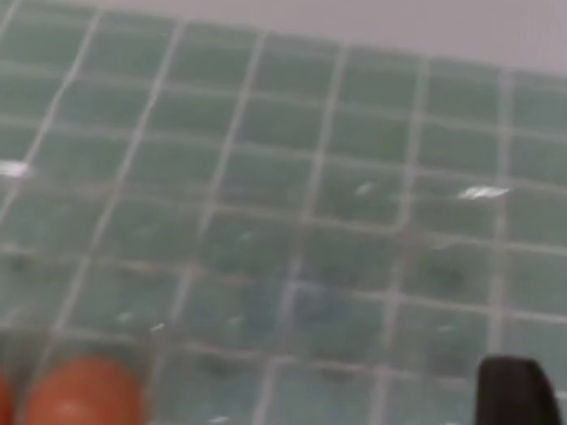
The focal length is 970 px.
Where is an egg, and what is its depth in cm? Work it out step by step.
Pixel: (81, 417)
Edge pixels: (21, 421), (145, 421)
Size in the image = 145 - 21 = 124 px
Real size ~ 4.4 cm
Distance = focal length * real size / size in the image = 970 * 4.4 / 124 = 34.4 cm
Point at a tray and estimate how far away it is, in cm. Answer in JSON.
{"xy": [319, 293], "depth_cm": 43.3}
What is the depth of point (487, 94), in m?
0.53
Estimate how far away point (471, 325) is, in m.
0.43
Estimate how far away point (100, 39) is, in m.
0.53
